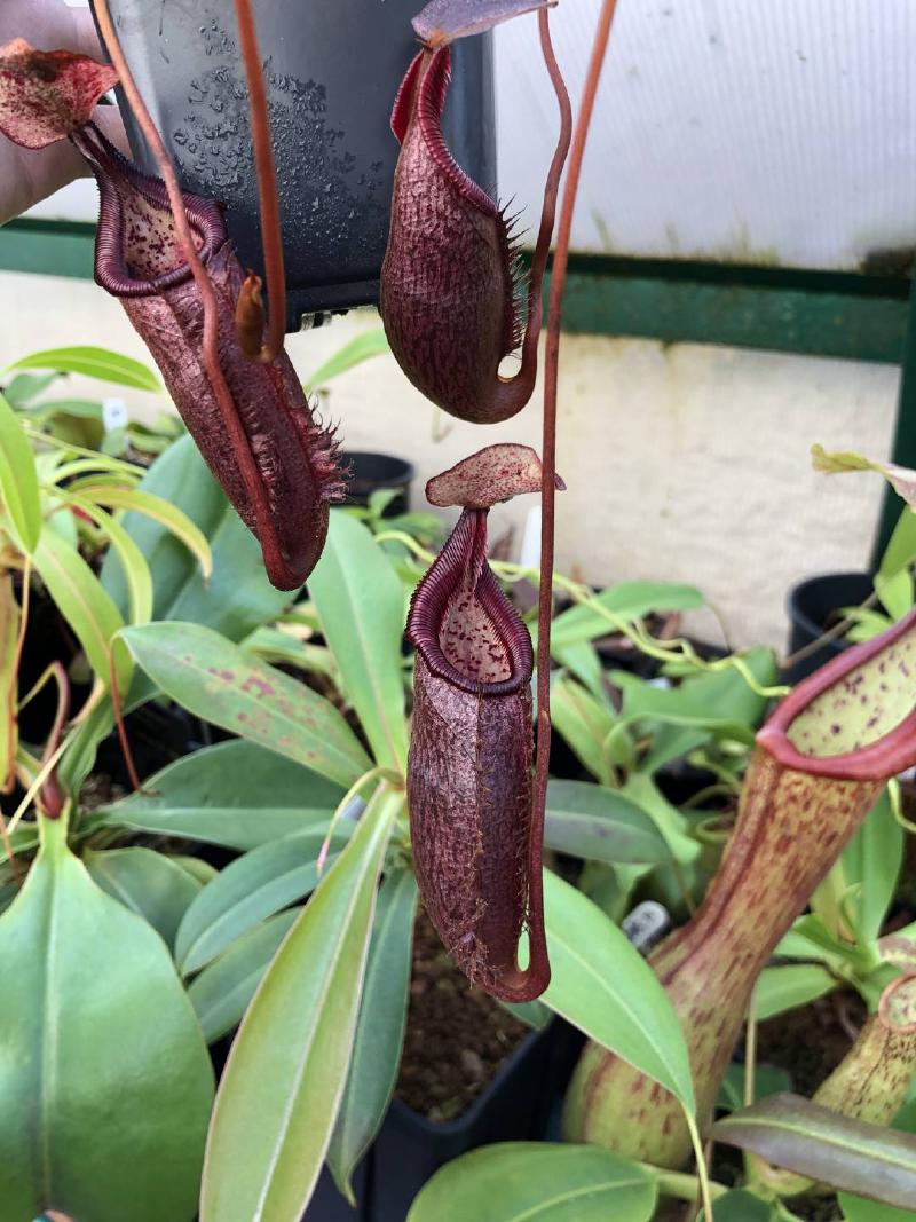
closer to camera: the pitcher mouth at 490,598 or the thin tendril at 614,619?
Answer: pitcher mouth
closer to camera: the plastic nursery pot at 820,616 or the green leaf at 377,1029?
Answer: green leaf
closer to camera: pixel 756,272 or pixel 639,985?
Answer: pixel 639,985
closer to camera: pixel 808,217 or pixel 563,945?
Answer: pixel 563,945
